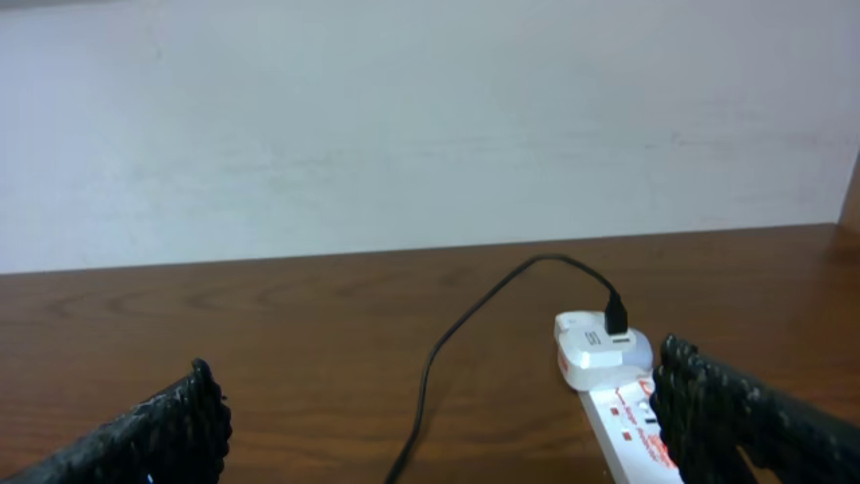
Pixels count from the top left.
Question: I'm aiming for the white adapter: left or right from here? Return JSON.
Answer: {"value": "right"}

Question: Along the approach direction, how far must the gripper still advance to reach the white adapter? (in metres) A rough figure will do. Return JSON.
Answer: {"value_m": 0.20}

